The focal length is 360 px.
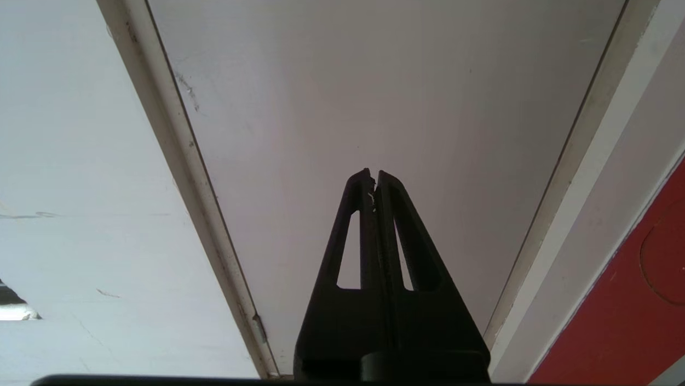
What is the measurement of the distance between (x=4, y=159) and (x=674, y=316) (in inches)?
36.10

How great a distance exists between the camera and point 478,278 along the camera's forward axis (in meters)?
0.67

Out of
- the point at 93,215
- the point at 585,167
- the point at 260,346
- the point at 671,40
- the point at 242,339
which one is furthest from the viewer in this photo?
the point at 260,346

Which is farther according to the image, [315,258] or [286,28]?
[315,258]

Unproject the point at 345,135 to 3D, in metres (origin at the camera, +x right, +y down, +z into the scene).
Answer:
(0.004, -0.077, 0.477)

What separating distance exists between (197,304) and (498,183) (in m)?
0.59

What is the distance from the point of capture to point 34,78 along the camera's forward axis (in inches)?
16.06

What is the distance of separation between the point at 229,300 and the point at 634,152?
0.69 m

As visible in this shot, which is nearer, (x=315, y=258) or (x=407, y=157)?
(x=407, y=157)

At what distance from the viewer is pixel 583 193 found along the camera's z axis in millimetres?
496

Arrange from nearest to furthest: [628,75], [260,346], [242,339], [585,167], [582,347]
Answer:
1. [628,75]
2. [585,167]
3. [582,347]
4. [242,339]
5. [260,346]

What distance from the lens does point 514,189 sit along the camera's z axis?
0.53m

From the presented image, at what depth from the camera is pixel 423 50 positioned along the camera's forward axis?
405mm

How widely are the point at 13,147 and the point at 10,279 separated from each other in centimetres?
35.6

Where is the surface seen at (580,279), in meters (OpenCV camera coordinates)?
(0.407, 0.148, 0.601)

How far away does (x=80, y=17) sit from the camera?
364 mm

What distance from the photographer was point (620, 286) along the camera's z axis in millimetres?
544

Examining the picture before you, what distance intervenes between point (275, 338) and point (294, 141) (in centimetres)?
54.9

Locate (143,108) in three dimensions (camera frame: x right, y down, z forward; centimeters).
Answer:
(-23.8, -10.1, 42.7)

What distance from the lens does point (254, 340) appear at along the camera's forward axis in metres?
0.83

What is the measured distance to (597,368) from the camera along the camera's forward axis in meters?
0.60

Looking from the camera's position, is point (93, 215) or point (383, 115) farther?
point (93, 215)

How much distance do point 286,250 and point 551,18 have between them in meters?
0.50
